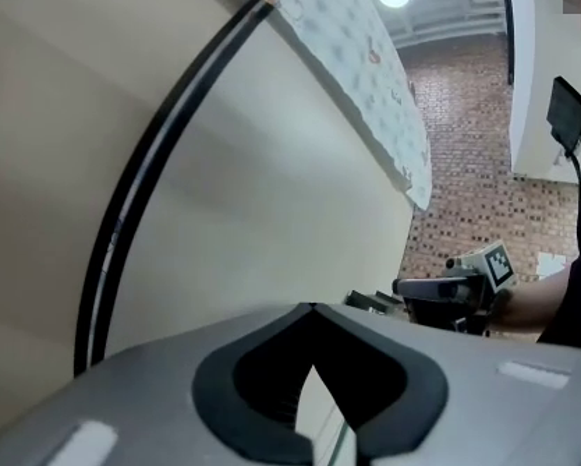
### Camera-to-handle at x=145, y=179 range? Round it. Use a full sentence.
From the lens, the handle at x=145, y=179 is about 17 cm away.

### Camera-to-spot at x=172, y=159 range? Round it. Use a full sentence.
From the lens, the spot at x=172, y=159 is about 19 cm away.

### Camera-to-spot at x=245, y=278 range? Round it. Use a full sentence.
From the lens, the spot at x=245, y=278 is about 28 cm away.

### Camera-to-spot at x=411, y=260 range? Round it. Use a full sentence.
From the lens, the spot at x=411, y=260 is about 210 cm away.

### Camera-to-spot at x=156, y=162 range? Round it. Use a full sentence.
From the lens, the spot at x=156, y=162 is about 18 cm away.

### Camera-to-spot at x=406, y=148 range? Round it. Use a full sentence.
From the lens, the spot at x=406, y=148 is about 59 cm away.

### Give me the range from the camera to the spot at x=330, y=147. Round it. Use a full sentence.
Relative to the camera, the spot at x=330, y=147 sits at a depth of 35 cm.

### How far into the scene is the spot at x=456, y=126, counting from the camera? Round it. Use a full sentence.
In camera coordinates, the spot at x=456, y=126 has a depth of 201 cm.

